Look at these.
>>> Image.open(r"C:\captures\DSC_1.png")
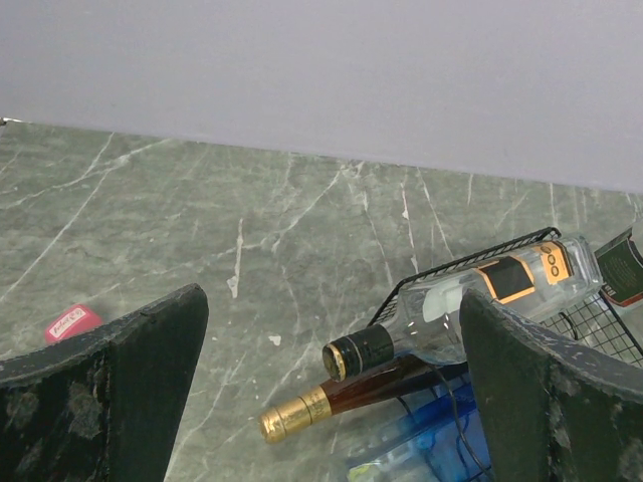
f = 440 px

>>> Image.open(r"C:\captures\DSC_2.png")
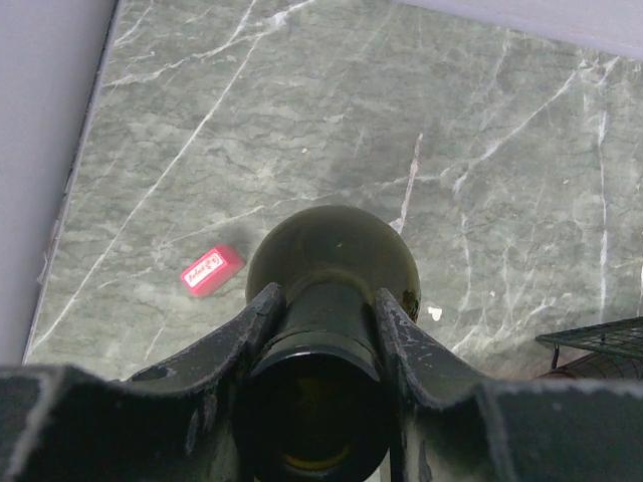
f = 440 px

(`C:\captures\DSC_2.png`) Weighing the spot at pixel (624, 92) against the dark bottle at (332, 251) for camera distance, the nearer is the dark bottle at (332, 251).
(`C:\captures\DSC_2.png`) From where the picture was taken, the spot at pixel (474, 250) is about 14.6 in away.
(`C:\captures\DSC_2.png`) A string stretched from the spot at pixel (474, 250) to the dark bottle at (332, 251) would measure 9.5 in.
